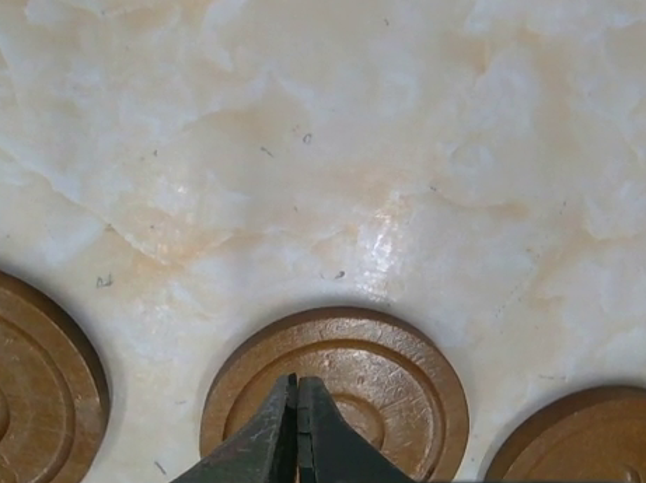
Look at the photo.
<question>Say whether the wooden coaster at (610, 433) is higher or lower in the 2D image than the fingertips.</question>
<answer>Lower</answer>
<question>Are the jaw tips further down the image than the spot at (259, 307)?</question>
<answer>Yep</answer>
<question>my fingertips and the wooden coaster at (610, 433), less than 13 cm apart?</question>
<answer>Nope</answer>
